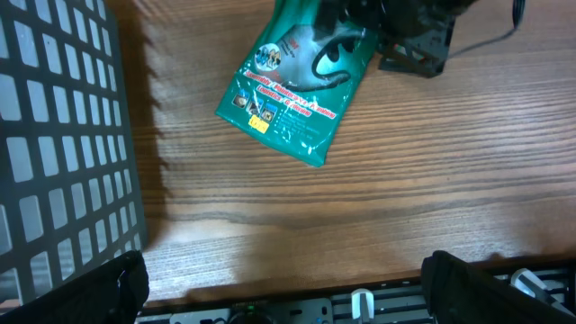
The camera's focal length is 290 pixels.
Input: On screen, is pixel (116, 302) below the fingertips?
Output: yes
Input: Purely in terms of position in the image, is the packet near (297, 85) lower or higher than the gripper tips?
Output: higher
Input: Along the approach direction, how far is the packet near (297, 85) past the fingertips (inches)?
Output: approx. 10.6 in
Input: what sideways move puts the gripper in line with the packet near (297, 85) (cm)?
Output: right by 1.0 cm
